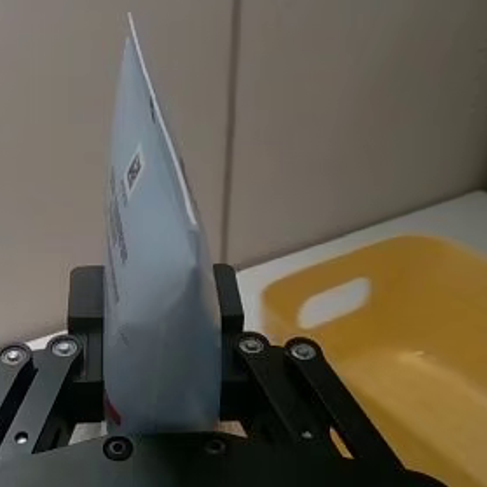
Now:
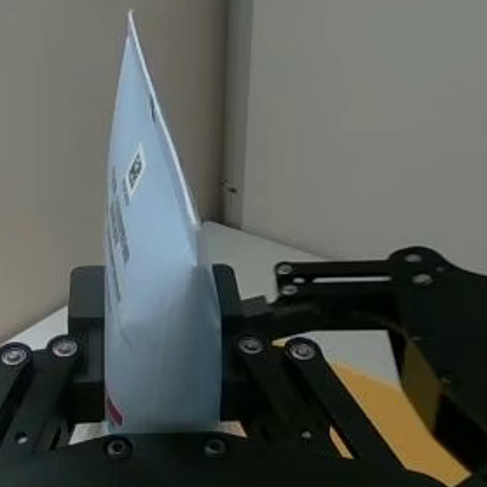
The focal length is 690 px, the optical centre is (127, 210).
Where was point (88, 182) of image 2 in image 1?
[367, 130]
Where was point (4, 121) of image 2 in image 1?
[301, 59]
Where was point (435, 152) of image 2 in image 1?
out of view
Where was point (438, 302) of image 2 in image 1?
moved
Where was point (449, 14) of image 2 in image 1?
out of view
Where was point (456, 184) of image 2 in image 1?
out of view
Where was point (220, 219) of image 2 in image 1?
out of view
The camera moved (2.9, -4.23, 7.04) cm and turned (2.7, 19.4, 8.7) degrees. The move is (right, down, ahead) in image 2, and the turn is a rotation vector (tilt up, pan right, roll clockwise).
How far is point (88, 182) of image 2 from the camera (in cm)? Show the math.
In image 1: (367, 130)
Lens distortion: small
Without the rotation = (367, 130) rotated by (-2.7, -19.4, -8.7) degrees = (113, 150)
Parallax in y = 150 − 182 = -32 px
Pixels from centre = 150 − 210 = -60 px
Depth = (focal length × move down − pixels from centre × move ahead) / parallax = (690 × (-4.23) − (-60) × 7.04) / (-32) = (-2918.7 − (-422.4)) / (-32) = -2496.3 / (-32) = 78.0 cm
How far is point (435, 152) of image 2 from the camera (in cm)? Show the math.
In image 1: out of view, so can't triangulate
Depth ≈ 78.8 cm
